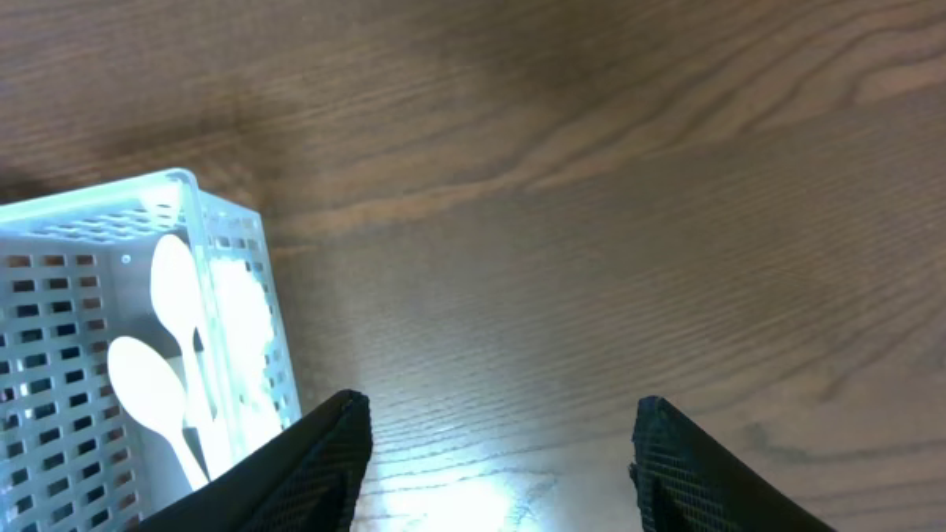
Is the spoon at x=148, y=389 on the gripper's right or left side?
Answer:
Left.
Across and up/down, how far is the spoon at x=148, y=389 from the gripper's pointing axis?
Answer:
Left: 21.2 centimeters, down: 13.4 centimeters.
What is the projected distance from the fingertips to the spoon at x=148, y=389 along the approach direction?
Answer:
16.8 centimeters.
